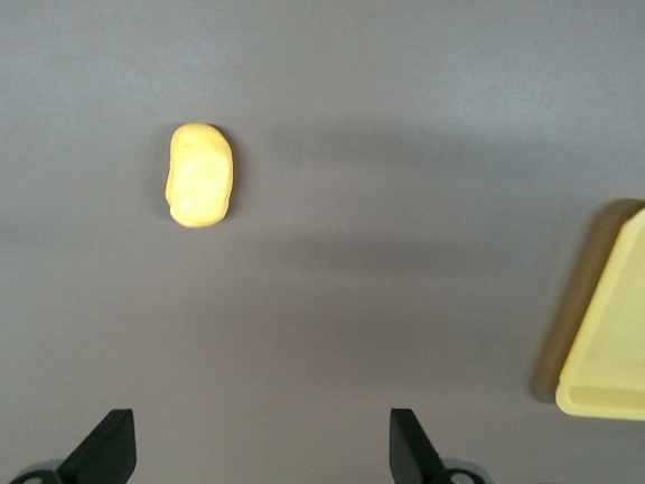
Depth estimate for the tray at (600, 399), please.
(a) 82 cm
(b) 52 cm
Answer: (b) 52 cm
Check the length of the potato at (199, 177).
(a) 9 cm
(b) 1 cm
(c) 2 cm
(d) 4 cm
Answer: (a) 9 cm
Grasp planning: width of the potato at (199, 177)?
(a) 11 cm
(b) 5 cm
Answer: (b) 5 cm
